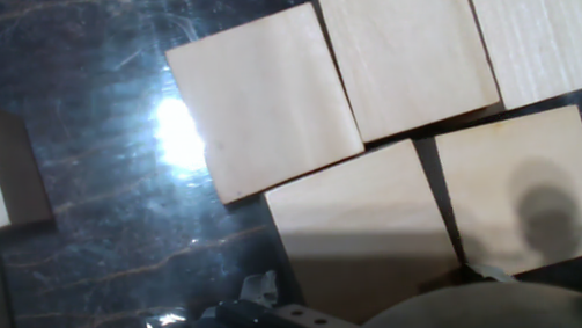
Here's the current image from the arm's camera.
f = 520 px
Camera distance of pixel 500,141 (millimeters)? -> 208
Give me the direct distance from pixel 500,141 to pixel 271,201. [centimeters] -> 9.3
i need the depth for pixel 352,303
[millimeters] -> 196
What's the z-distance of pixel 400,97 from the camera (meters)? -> 0.201
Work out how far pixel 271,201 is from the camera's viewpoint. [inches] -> 7.6
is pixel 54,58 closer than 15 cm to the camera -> No
